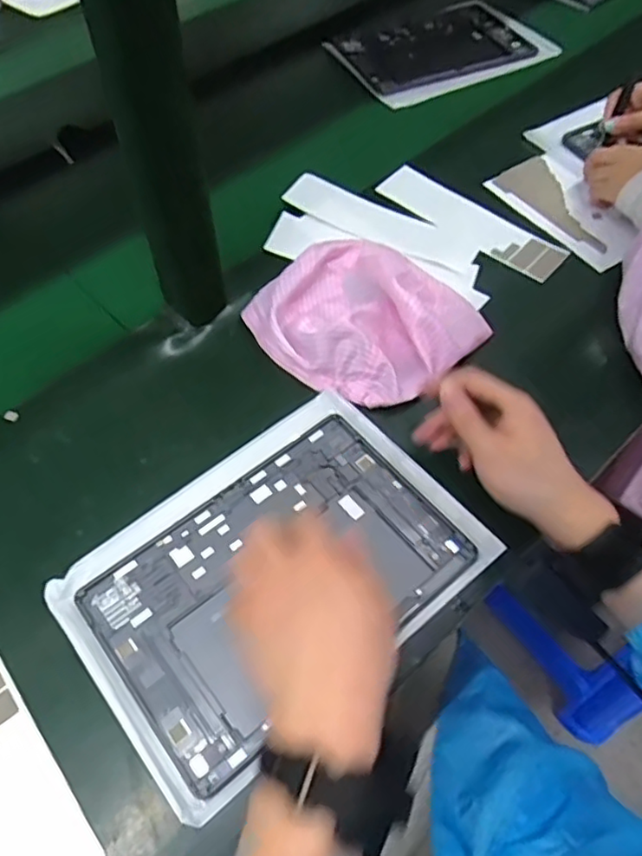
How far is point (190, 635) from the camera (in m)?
0.451
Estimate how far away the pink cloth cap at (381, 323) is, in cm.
58.1
